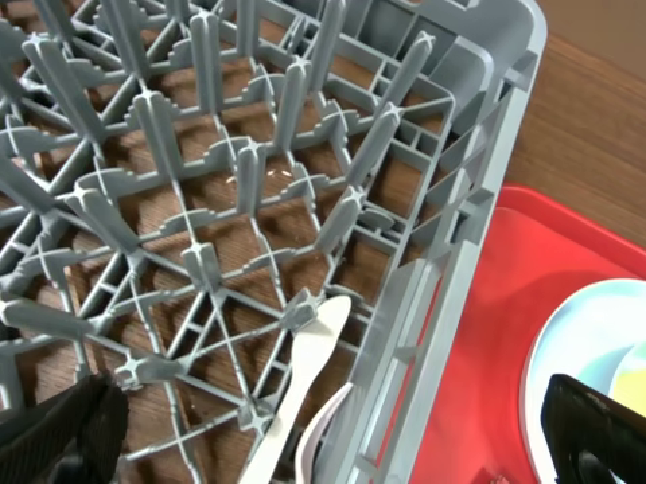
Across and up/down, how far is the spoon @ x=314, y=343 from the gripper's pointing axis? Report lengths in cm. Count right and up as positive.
[-1.1, -8.0]
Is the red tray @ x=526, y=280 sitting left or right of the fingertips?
right
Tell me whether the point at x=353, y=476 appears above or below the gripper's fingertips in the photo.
below
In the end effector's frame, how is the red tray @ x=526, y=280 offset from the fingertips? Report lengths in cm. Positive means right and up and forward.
[13.9, -9.2, 20.1]
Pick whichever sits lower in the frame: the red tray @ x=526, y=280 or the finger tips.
the finger tips
